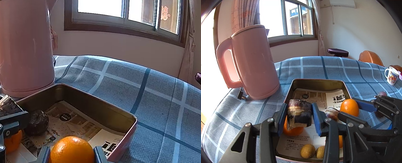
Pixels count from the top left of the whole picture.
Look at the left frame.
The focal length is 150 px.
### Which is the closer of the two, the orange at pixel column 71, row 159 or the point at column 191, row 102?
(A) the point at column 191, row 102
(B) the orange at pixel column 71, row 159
(B) the orange at pixel column 71, row 159

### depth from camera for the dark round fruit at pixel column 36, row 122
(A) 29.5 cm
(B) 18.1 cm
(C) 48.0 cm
(B) 18.1 cm

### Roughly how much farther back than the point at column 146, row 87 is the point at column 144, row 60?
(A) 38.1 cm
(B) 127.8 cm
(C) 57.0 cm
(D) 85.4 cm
(B) 127.8 cm

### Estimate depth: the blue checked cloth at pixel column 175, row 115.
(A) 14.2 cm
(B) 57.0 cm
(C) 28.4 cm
(C) 28.4 cm

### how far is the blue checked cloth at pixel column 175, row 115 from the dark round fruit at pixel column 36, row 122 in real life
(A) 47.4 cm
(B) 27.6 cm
(B) 27.6 cm

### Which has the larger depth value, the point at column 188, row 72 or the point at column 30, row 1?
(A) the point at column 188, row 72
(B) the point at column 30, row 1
(A) the point at column 188, row 72

